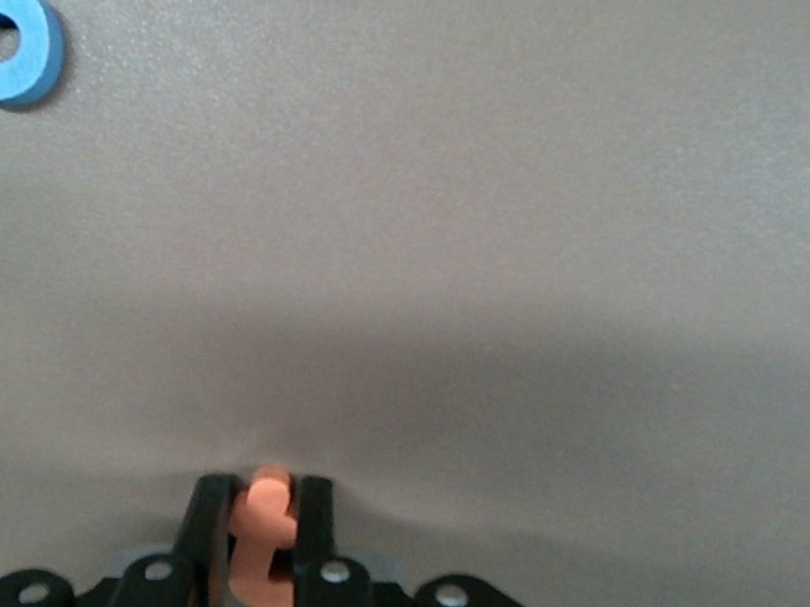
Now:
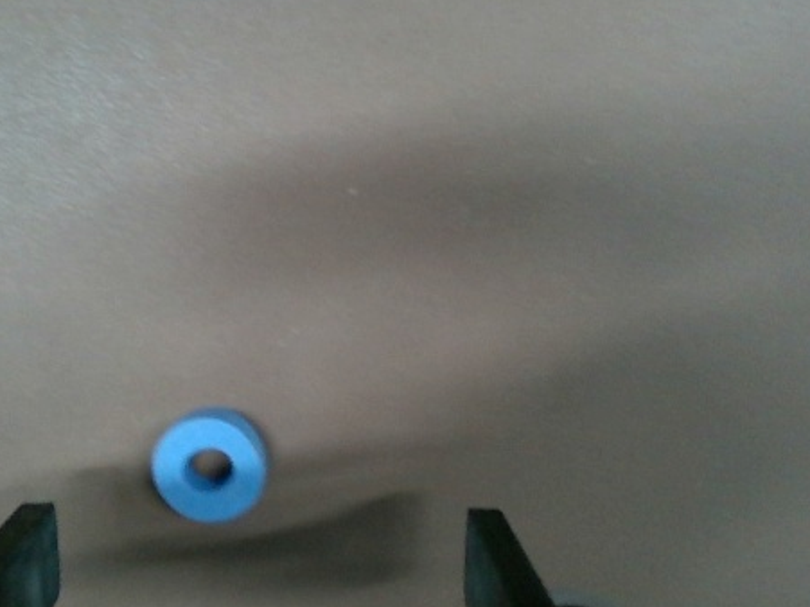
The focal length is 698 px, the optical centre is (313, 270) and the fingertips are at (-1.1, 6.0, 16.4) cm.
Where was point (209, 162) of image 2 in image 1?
out of view
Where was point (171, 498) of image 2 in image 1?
out of view
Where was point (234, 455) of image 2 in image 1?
[25, 32]
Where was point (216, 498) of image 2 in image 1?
out of view
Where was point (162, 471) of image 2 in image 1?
out of view
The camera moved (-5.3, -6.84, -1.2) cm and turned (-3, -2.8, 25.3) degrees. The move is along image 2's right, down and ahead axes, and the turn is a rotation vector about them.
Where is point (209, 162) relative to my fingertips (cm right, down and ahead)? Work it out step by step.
In image 1: out of view, so can't triangulate
Depth by eye ~ 15.3 cm
Right of the camera = (x - centre x) * depth / focal length = (209 - 313) * 15.3 / 698 = -2.3 cm
Down from the camera = (y - centre y) * depth / focal length = (162 - 270) * 15.3 / 698 = -2.4 cm
Offset = (right, down, depth) - fingertips = (-2.3, -2.4, 15.3) - (-1.1, 6.0, 16.4) = (-1.2, -8.4, -1.1) cm
Between the fingers? no
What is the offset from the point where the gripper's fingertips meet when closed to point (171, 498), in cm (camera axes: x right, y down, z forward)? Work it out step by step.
In image 1: out of view, so can't triangulate
Depth by eye ~ 15.8 cm
Right of the camera = (x - centre x) * depth / focal length = (171 - 313) * 15.8 / 698 = -3.2 cm
Down from the camera = (y - centre y) * depth / focal length = (498 - 270) * 15.8 / 698 = 5.2 cm
Offset = (right, down, depth) - fingertips = (-3.2, 5.2, 15.8) - (-1.1, 6.0, 16.4) = (-2.1, -0.8, -0.6) cm
Between the fingers? maybe
